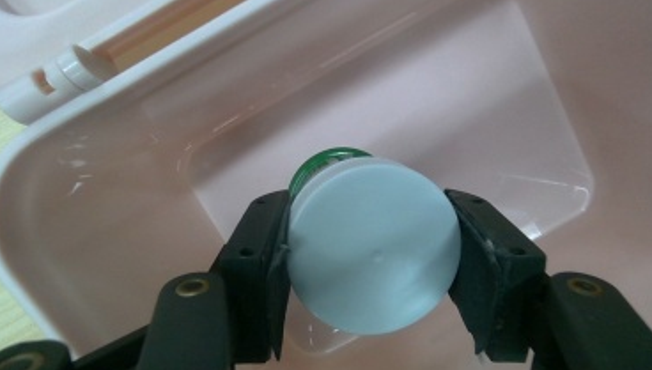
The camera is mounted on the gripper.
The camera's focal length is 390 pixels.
Let me know whether the small bottle near (371,243) is farther from the camera than 140 millimeters. True or false?
false

Which of the point at (114,300) and the point at (323,225) is the camera farther from?
the point at (114,300)

I want to know how far the small bottle near (371,243) is from the point at (323,225).
~12 millimeters

